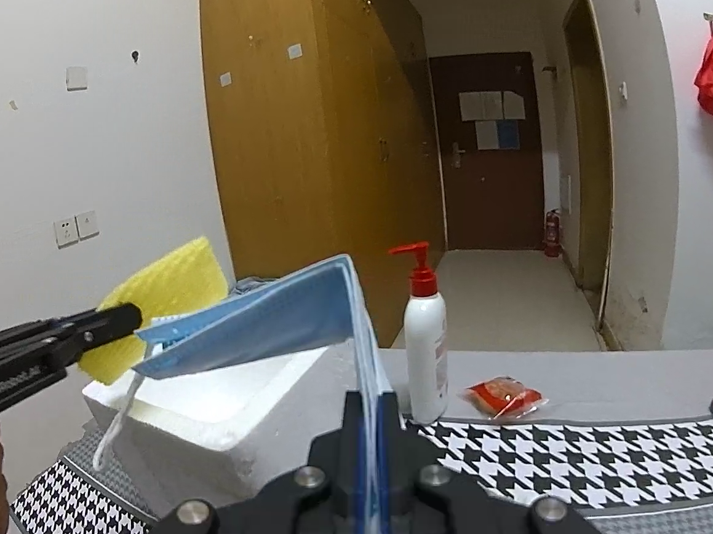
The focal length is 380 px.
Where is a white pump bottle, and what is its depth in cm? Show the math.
Position in the image: (426, 353)
Edge pixels: (403, 335), (446, 331)
Apparent span = √((446 − 403)² + (335 − 331)²) = 43 px
Physical span ≈ 4.6 cm
Distance = focal length × physical span ÷ apparent span = 380 × 4.6 ÷ 43 = 40.7 cm
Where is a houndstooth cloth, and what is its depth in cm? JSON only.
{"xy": [553, 458], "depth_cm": 32.6}
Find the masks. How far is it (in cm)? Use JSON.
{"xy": [270, 322], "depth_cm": 12.9}
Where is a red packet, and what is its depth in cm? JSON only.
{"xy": [504, 393], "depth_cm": 40.3}
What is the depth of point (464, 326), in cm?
228.9
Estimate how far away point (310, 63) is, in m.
1.235
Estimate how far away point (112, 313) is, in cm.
17.6
